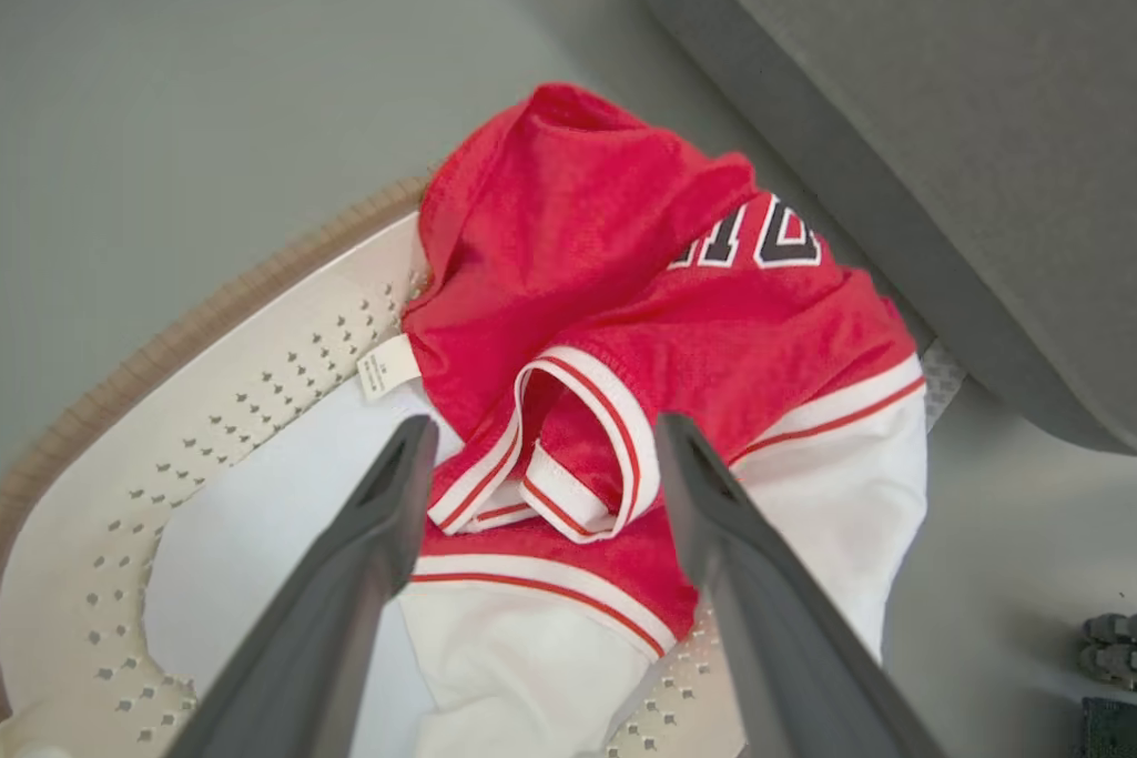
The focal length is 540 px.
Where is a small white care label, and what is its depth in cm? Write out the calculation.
Position in the image: (386, 365)
Edge pixels: (361, 380), (412, 354)
Apparent size = sqrt((412 - 361)^2 + (380 - 354)^2) = 57 px
Actual size ≈ 2.8 cm
Distance from the camera = focal length * actual size / apparent size = 540 * 2.8 / 57 = 26.5 cm
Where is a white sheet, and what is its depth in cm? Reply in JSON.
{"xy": [267, 496], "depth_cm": 24.3}
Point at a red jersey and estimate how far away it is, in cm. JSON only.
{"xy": [601, 241], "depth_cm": 21.3}
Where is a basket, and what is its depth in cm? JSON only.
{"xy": [189, 407], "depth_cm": 18.8}
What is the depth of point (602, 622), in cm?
22.9
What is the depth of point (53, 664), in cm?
15.8
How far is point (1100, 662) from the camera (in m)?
0.341
